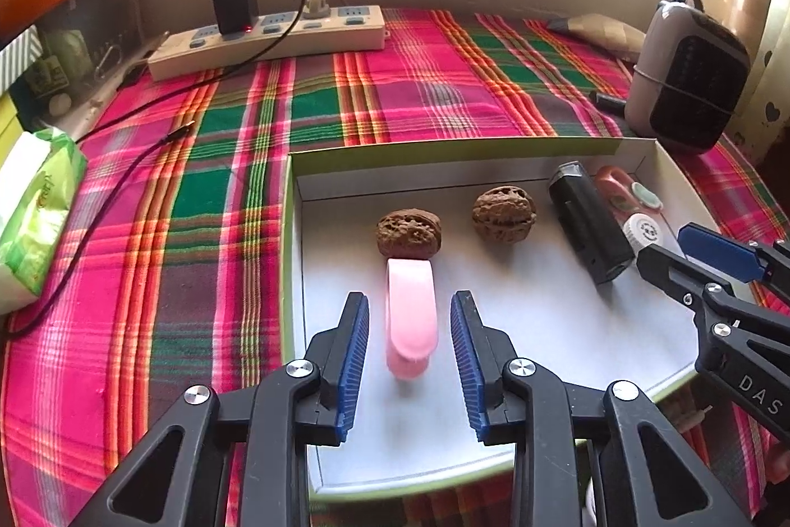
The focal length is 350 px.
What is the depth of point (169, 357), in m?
0.124
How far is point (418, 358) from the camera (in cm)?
11.4
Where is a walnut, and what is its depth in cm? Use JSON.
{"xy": [503, 215], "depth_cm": 15.9}
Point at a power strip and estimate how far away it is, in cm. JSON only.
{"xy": [350, 28], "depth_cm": 29.3}
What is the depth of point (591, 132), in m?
0.258
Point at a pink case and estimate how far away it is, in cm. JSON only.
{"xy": [412, 332], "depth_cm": 12.0}
